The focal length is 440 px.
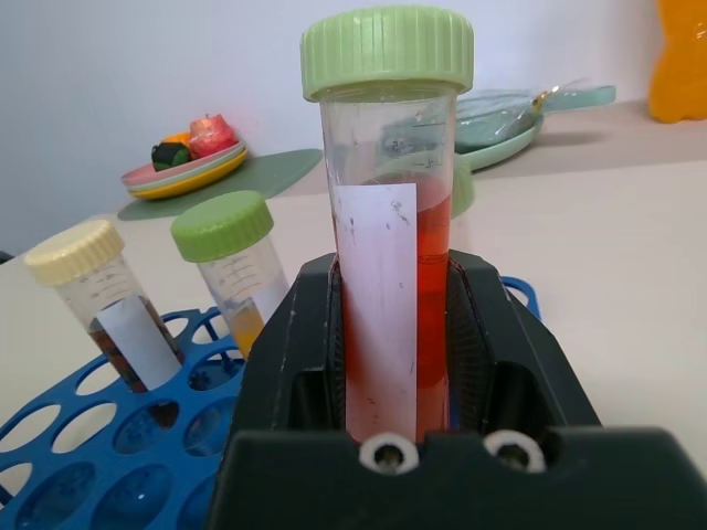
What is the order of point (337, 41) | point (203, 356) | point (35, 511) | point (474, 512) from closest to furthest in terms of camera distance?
point (474, 512)
point (337, 41)
point (35, 511)
point (203, 356)

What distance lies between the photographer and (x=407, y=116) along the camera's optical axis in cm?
7.6

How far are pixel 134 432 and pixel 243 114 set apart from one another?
610 millimetres

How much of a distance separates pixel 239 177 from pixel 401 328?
2.043 ft

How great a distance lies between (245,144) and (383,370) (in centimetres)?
69.5

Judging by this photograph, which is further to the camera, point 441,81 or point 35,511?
point 35,511

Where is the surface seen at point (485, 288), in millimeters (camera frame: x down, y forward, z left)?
(4, 77, -24)

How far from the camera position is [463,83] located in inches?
3.02

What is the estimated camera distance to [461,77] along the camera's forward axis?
0.075m

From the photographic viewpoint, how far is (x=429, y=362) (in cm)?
9.0

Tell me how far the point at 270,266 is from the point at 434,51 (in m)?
0.094

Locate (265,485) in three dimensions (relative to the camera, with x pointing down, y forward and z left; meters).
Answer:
(0.027, 0.053, 0.010)

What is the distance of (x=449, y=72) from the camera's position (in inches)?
2.88

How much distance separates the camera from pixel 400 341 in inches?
3.35

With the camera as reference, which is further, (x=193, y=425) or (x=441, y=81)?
(x=193, y=425)

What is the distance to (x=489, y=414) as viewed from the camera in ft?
0.222

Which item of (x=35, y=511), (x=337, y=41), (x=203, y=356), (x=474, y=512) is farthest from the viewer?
(x=203, y=356)

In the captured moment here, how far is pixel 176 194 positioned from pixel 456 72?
640 mm

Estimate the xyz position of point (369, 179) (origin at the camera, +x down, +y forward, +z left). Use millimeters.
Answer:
(-15, 79, -4)

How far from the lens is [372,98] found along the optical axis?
76 millimetres

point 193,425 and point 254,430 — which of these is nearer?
point 254,430

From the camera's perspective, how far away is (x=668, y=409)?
0.537ft

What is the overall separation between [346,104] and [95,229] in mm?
132
